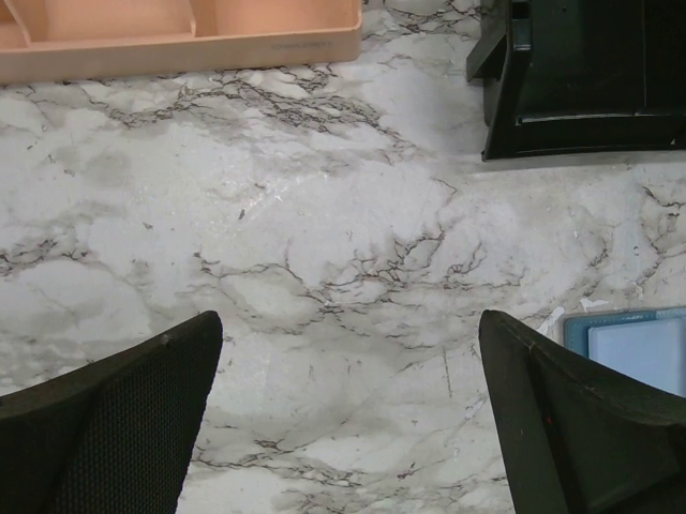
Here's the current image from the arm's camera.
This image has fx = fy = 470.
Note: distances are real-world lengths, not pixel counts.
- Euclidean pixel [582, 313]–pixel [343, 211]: 161 mm
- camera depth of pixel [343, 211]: 278 mm
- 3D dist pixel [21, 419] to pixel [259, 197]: 218 mm
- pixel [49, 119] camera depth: 278 mm
